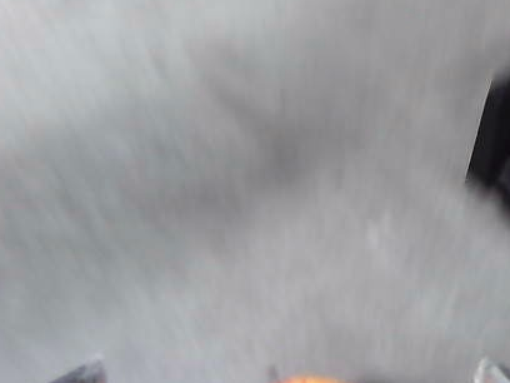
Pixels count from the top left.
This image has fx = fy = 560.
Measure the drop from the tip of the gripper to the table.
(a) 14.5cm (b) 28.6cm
a
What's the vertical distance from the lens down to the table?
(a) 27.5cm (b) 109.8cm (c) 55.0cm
a
